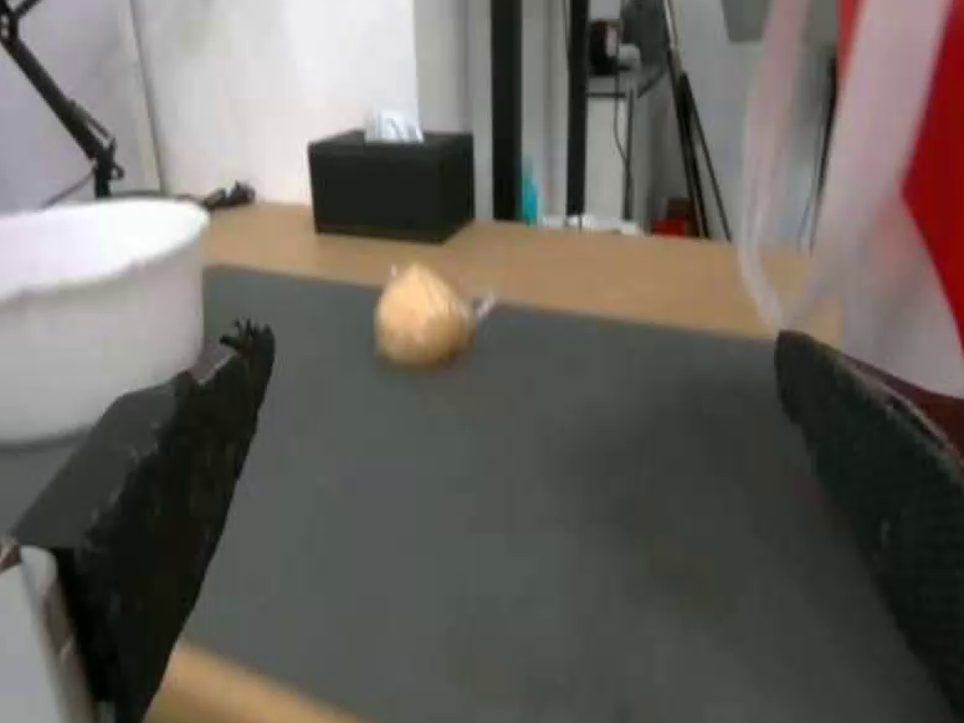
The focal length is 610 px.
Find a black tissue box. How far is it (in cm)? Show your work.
Location: (383, 189)
Opposite edges: (312, 182), (473, 188)
Apparent size = sqrt((473 - 312)^2 + (188 - 182)^2) = 161 px
Real size: about 22.6 cm
Distance = focal length * real size / apparent size = 610 * 22.6 / 161 = 85.6 cm
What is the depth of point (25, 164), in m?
1.202
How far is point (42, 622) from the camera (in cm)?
6.5
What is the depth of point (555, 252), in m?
0.764
